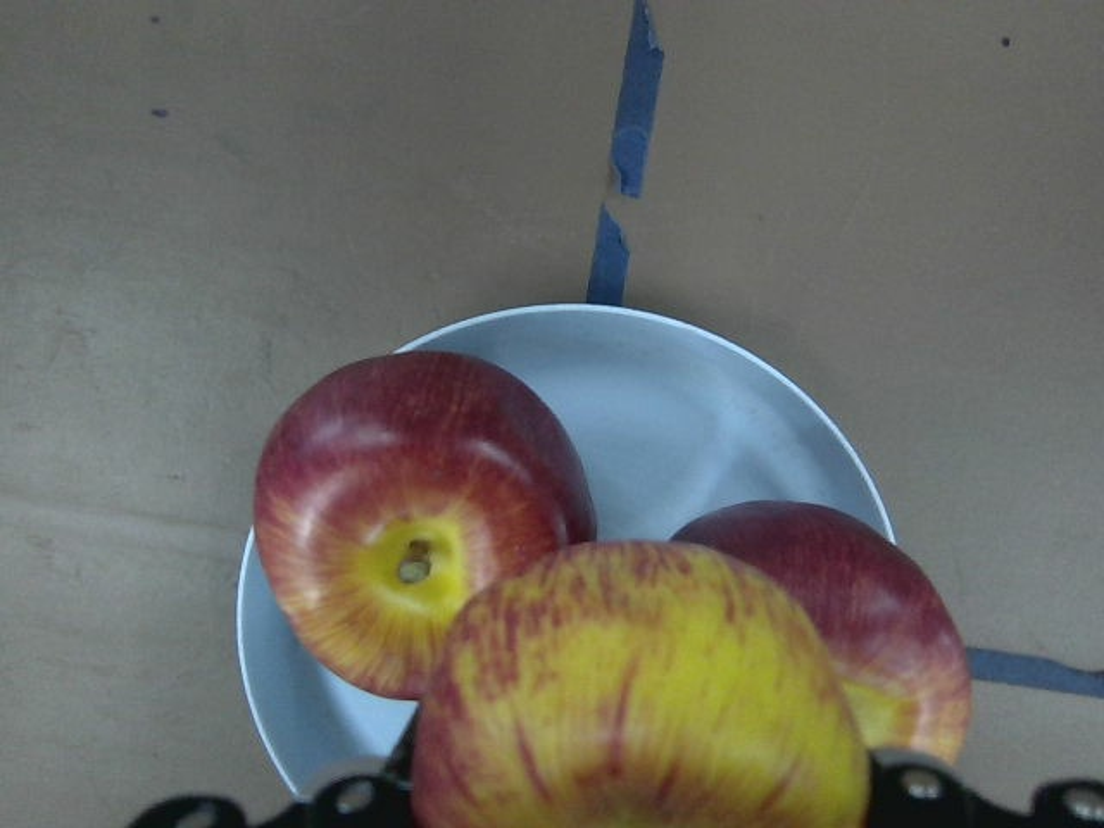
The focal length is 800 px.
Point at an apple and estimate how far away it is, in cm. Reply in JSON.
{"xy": [420, 475], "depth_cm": 15.9}
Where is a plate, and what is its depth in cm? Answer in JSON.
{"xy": [683, 426], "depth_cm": 22.4}
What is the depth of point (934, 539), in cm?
23.4
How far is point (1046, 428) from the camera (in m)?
0.229
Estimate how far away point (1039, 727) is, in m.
0.244
